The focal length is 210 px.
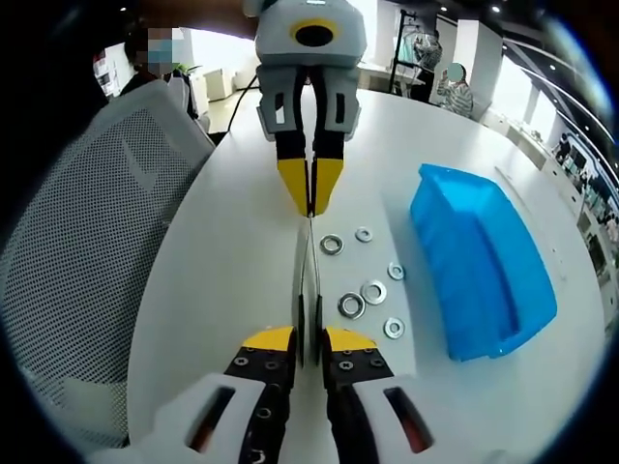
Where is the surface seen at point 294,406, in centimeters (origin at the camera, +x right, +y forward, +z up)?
(-1.0, 9.2, -10.3)

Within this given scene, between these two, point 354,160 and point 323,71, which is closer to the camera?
point 323,71

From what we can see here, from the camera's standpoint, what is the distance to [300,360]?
4.39 inches

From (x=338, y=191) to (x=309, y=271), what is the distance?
97 mm

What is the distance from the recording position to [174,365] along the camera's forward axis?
0.322 ft

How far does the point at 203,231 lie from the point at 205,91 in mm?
3692

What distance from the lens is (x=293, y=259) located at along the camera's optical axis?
0.517 feet

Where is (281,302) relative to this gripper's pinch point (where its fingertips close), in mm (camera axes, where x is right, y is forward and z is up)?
(-24, 11, 16)

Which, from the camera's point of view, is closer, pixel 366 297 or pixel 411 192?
pixel 366 297

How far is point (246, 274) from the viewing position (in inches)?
5.83

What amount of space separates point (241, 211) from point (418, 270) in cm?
16.9

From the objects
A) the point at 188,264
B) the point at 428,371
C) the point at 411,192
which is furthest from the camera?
the point at 411,192

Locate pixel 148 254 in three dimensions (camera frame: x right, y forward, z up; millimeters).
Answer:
(-177, 170, -20)

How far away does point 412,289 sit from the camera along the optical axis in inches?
5.59

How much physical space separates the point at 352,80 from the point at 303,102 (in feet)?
1.193

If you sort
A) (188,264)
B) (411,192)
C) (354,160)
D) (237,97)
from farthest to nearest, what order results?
(237,97) > (354,160) > (411,192) > (188,264)

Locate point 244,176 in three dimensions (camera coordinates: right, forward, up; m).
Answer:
(-0.079, 0.224, 0.071)

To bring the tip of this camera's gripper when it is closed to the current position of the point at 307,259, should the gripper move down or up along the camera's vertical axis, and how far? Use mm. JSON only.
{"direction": "up", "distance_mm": 44}

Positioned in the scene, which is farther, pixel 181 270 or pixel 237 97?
pixel 237 97

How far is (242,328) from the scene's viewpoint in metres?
0.123

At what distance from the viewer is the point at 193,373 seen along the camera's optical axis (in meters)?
0.098

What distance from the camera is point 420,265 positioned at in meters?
0.155

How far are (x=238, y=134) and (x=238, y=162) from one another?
0.324 feet

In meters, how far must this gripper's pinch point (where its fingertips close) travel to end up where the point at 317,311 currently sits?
0.012

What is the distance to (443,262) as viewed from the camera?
0.432ft

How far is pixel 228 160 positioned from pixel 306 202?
162 millimetres

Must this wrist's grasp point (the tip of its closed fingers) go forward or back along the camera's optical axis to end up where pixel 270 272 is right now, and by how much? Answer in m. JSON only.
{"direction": "forward", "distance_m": 0.025}
